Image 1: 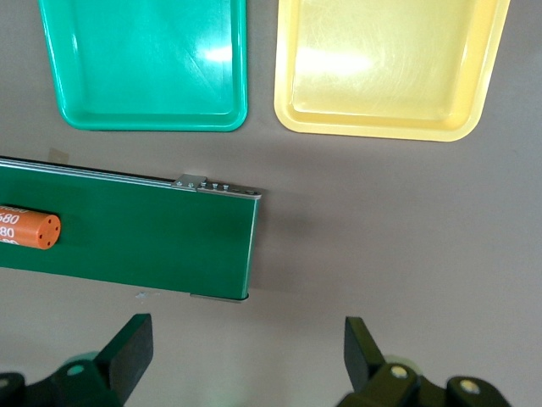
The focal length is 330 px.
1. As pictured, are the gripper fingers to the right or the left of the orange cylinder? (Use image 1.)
right
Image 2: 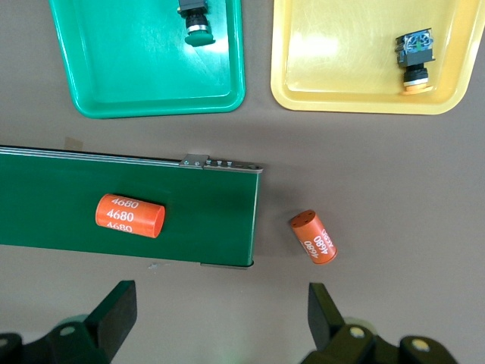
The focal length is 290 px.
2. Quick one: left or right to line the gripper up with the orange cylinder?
left
